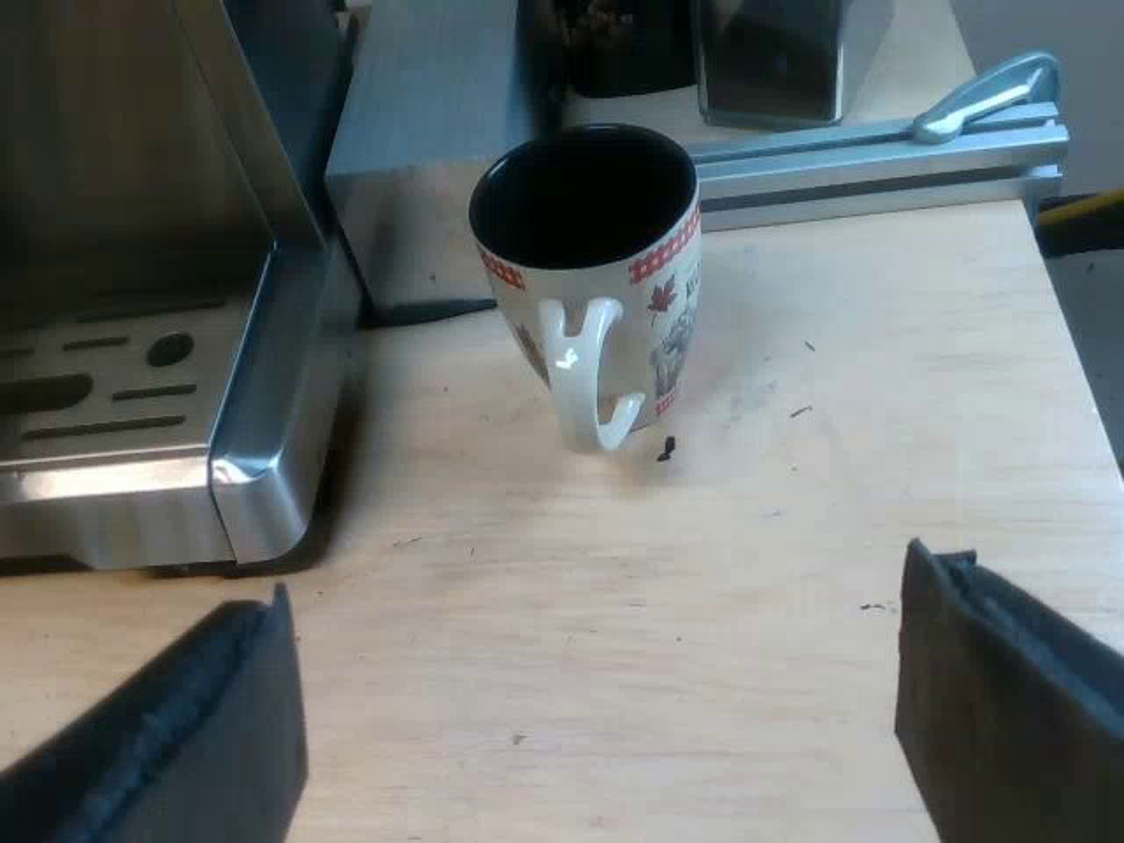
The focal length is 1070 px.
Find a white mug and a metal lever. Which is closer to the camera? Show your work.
White mug: at (592, 274), depth ≈ 36.2 cm
Metal lever: at (984, 97), depth ≈ 48.9 cm
Comparison: 36.2 < 48.9
Closer: white mug
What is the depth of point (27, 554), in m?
0.412
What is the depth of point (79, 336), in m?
0.447
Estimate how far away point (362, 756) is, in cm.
36.5
